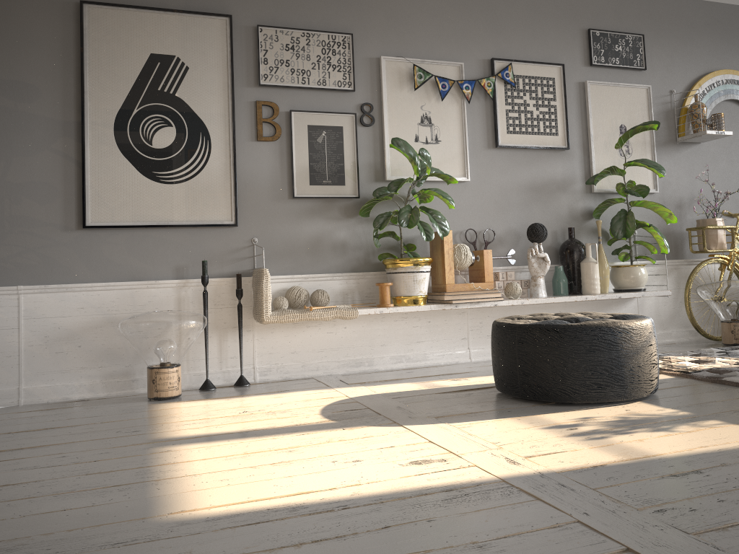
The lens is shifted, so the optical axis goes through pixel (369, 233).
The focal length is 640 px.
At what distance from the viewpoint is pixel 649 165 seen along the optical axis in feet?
13.9

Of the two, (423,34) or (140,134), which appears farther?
(423,34)

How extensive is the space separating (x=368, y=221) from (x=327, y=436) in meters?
1.82

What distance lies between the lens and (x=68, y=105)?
3412mm

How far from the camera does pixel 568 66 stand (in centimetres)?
453

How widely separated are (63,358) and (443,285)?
2117 millimetres

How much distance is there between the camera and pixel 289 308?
3.73 meters

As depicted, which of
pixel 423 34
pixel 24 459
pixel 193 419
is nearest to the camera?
pixel 24 459

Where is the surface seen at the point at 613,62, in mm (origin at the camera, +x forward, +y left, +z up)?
(4641, -1771, 1244)

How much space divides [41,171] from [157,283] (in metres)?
0.83

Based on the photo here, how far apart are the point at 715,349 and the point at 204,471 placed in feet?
11.1

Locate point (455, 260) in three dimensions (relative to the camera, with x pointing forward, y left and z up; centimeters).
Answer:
(382, -52, -16)

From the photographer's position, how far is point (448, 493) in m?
1.66

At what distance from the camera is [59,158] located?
338 centimetres

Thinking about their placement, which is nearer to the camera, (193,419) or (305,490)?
(305,490)

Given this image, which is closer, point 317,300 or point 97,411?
point 97,411

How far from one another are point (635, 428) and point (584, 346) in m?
0.44

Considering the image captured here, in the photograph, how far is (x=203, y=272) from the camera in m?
3.45

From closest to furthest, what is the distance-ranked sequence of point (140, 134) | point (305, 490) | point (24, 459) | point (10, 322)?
point (305, 490), point (24, 459), point (10, 322), point (140, 134)

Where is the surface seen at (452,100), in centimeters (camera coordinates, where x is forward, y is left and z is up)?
(417, -54, 87)

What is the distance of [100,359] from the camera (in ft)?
11.1

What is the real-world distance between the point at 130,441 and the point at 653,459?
1.78 metres

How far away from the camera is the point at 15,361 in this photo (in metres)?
3.24
